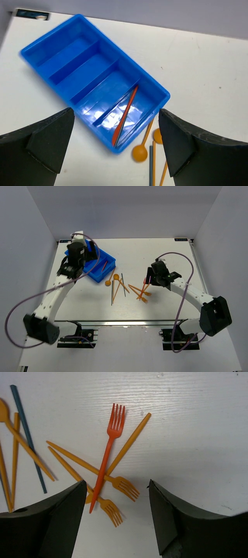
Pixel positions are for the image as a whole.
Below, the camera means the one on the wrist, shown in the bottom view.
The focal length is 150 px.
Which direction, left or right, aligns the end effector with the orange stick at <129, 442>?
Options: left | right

right

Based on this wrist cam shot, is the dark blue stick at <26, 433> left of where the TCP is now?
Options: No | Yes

Yes

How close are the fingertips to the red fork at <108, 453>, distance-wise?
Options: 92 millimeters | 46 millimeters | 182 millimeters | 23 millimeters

92 millimeters

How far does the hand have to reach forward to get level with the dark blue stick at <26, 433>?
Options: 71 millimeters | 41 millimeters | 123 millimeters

123 millimeters

